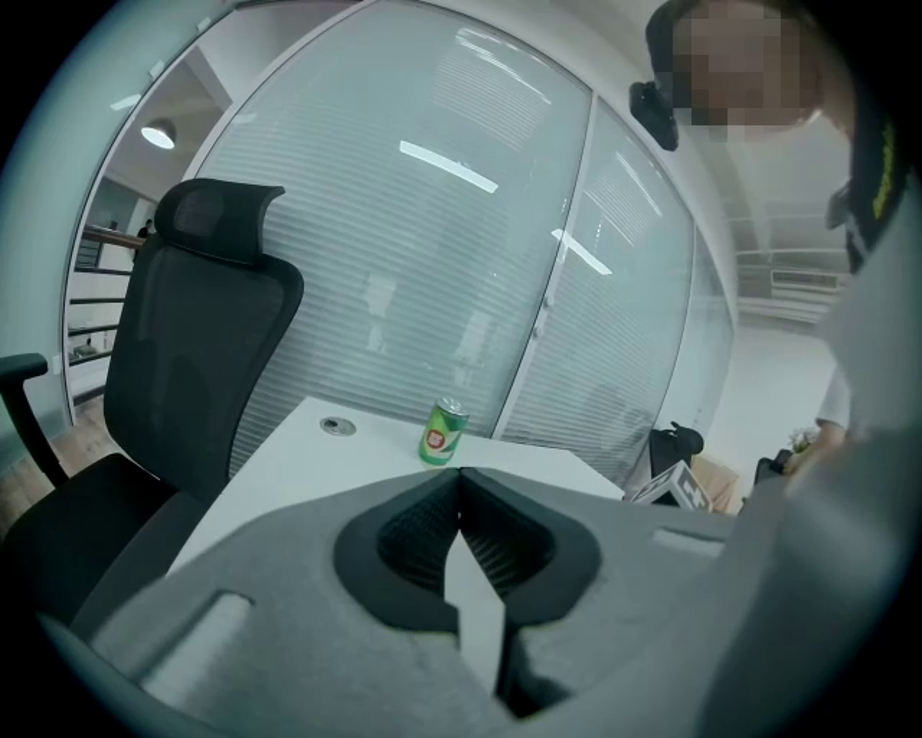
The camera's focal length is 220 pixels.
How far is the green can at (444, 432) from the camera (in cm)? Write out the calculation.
True size ~ 5.9 cm
Endpoints: (427, 425), (459, 438)
Size in pixels = sqrt((459 - 427)**2 + (438 - 425)**2) = 35 px
Depth = focal length * true size / size in pixels = 220 * 5.9 / 35 = 37.1 cm
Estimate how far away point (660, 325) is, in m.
0.862
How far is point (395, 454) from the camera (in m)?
0.353
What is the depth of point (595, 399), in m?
0.779
